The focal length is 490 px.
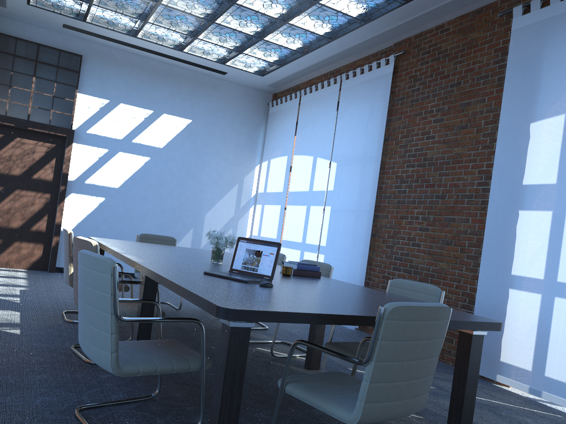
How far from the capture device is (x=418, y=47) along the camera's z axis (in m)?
6.36

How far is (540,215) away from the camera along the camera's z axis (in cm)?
451

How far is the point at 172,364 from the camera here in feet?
8.50

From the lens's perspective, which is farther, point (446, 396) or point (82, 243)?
point (446, 396)

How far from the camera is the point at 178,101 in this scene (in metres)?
9.15

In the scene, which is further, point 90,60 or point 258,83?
point 258,83

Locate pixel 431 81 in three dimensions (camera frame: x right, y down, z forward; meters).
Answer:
(1.84, -1.85, 6.06)

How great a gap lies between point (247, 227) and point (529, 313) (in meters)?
6.30

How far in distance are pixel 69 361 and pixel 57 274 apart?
5.02 m

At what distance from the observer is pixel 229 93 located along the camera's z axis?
961cm

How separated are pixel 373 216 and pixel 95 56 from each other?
5552 millimetres

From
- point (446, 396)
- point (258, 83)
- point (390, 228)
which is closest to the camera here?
point (446, 396)

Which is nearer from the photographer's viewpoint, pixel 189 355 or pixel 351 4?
pixel 189 355

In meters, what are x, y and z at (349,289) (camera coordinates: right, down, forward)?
(0.50, 0.43, 3.70)

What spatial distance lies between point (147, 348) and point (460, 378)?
183 centimetres

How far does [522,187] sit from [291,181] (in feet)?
15.2

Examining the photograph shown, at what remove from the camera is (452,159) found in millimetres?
5617

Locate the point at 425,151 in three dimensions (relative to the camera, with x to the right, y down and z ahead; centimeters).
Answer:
(175, -98, 601)

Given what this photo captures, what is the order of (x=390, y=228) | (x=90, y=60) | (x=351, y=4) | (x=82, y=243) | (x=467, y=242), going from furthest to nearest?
(x=90, y=60)
(x=390, y=228)
(x=351, y=4)
(x=467, y=242)
(x=82, y=243)

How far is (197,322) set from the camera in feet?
8.62

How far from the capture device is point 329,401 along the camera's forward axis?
2.32m

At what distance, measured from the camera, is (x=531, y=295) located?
4484mm

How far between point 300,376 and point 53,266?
6850 millimetres
